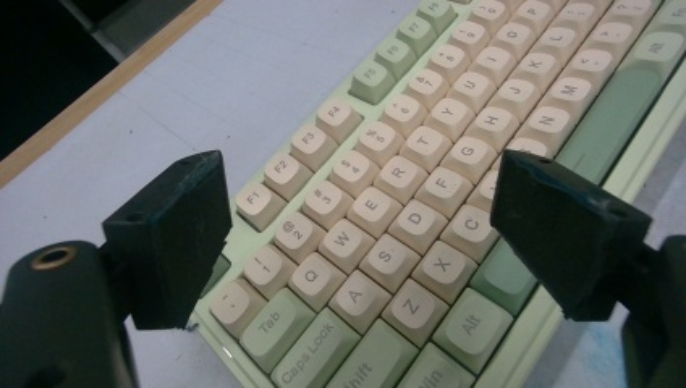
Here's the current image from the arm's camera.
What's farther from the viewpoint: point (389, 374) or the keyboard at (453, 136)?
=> keyboard at (453, 136)
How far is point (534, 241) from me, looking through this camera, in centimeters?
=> 8.6
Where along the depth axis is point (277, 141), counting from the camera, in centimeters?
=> 23.2
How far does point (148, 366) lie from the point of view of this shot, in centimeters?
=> 17.4
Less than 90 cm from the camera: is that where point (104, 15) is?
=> No.
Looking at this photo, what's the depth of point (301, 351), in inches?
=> 4.9
